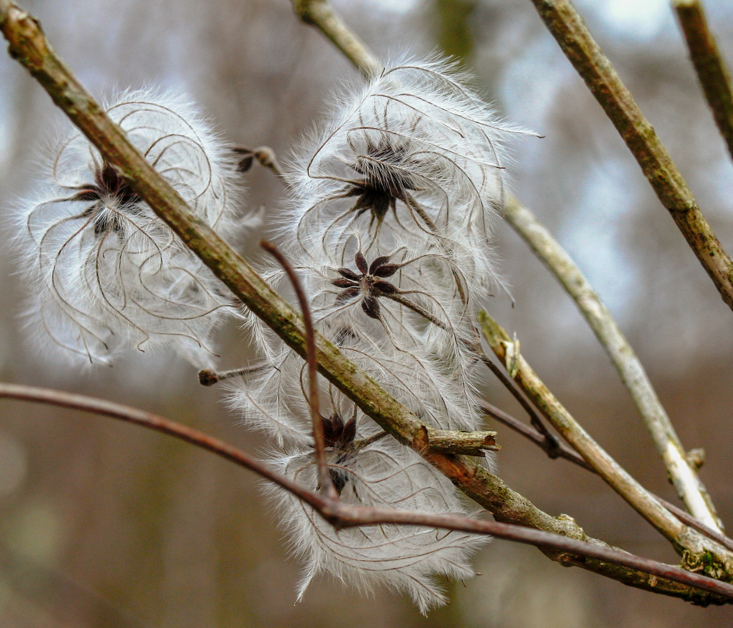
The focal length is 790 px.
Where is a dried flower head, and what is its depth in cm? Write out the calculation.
Pixel: (125, 239)
Edge pixels: (88, 360), (171, 94)
Size in the image = √((171 − 88)² + (360 − 94)²) = 279 px
Real size ≈ 4.5 cm
Depth = focal length × real size / size in the image = 790 × 4.5 / 279 = 12.7 cm
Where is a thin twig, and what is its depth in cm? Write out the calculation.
Pixel: (618, 359)
Edge pixels: (513, 198), (721, 527)
Size in the image = √((721 − 513)² + (527 − 198)²) = 389 px
Real size ≈ 7.4 cm
Depth = focal length × real size / size in the image = 790 × 7.4 / 389 = 15.0 cm
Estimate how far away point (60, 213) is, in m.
0.127
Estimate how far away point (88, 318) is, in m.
0.132
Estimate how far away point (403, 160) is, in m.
0.119
